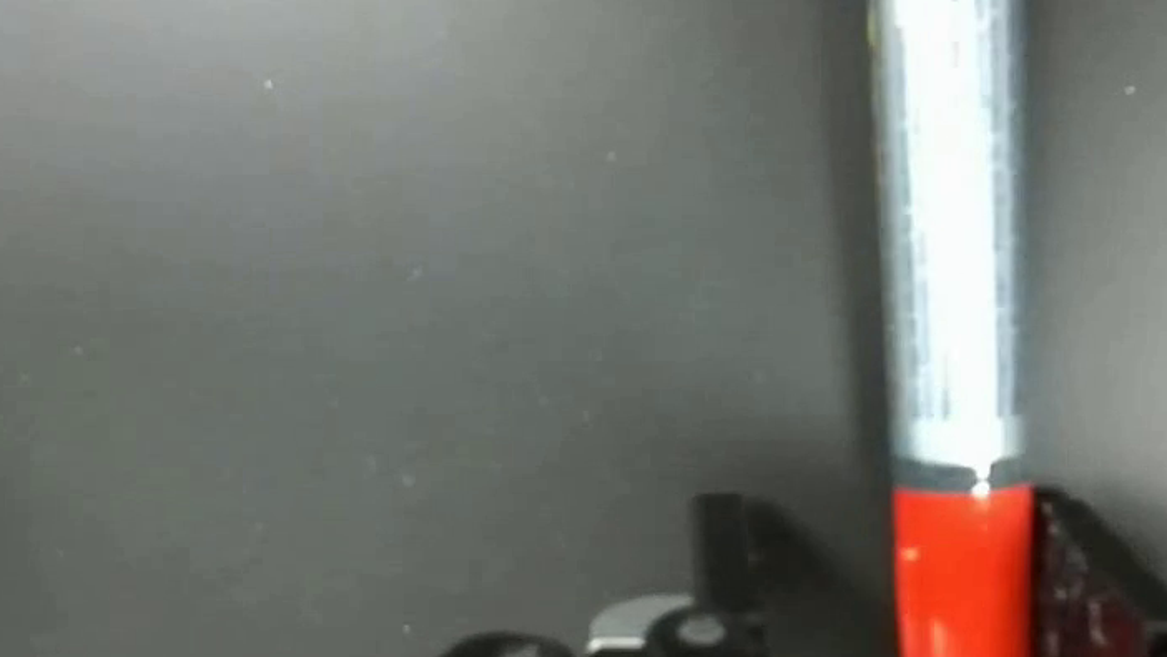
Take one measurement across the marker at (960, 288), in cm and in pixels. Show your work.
Real span ≈ 1.6 cm
Endpoints: (886, 290), (1017, 288)
Span in the image = √((1017 - 886)² + (290 - 288)²) = 131 px
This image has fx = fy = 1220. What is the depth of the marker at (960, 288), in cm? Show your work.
Depth = focal length · real span / span in the image = 1220 · 1.6 / 131 = 14.9 cm
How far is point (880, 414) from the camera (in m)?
0.171
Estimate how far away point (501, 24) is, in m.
0.168
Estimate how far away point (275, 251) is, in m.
0.177
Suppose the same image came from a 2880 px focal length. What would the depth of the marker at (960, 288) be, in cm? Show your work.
Depth = focal length · real span / span in the image = 2880 · 1.6 / 131 = 35.2 cm
